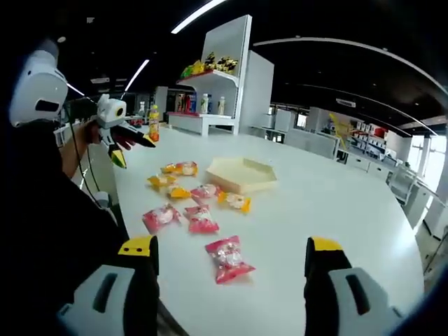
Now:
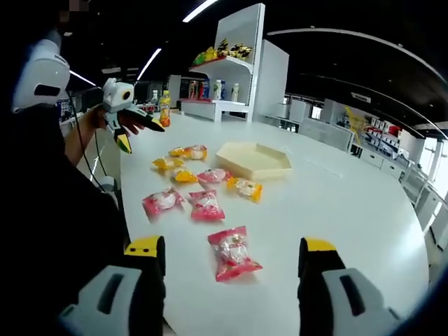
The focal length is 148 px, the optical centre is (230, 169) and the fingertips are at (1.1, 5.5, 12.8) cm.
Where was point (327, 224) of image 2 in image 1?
[314, 229]
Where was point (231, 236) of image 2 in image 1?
[226, 244]
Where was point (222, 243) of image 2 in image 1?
[219, 251]
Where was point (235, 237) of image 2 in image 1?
[229, 245]
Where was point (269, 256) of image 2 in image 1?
[260, 260]
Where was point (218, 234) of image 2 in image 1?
[214, 244]
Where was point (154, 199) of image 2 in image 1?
[154, 214]
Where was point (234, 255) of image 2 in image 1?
[230, 260]
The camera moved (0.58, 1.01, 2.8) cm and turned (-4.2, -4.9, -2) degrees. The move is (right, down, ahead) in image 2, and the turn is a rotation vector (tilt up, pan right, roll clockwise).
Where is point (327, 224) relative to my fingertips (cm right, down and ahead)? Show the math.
Same point in image 1: (314, 229)
Lens distortion: too large to triangulate
Depth ≈ 21.2 cm
Right of the camera ≈ 17.6 cm
Down from the camera ≈ 10.0 cm
Offset = (right, down, depth) − fingertips = (17.6, 10.0, 21.2) − (1.1, 5.5, 12.8) = (16.5, 4.5, 8.4) cm
If I closed now, would that point be between the fingertips? no
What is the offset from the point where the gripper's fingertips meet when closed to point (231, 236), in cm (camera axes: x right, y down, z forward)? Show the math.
Same point in image 1: (226, 244)
Lens distortion: small
Corrected for the turn = (226, 244) rotated by (4.2, 4.9, 2) degrees = (236, 231)
Disparity in x = 236 − 231 = 5 px, too small to triangulate
Depth ≈ 16.8 cm
Right of the camera ≈ 0.2 cm
Down from the camera ≈ 8.2 cm
Offset = (right, down, depth) − fingertips = (0.2, 8.2, 16.8) − (1.1, 5.5, 12.8) = (-0.9, 2.7, 4.0) cm
If I closed now, would that point be between the fingertips? no
